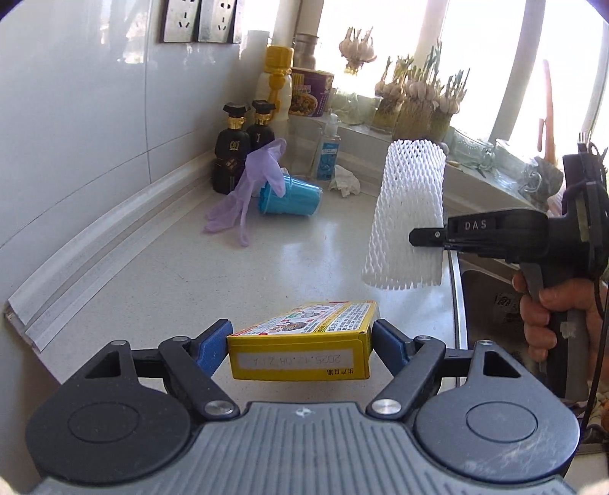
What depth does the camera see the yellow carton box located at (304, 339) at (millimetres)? about 117 millimetres
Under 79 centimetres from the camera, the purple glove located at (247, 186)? yes
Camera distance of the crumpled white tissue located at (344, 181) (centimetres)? about 44.9 centimetres
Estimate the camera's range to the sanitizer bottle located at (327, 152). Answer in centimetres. about 44.1 centimetres
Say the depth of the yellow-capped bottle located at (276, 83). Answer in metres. about 0.360 metres
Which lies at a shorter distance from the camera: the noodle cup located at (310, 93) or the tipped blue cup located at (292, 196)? the tipped blue cup
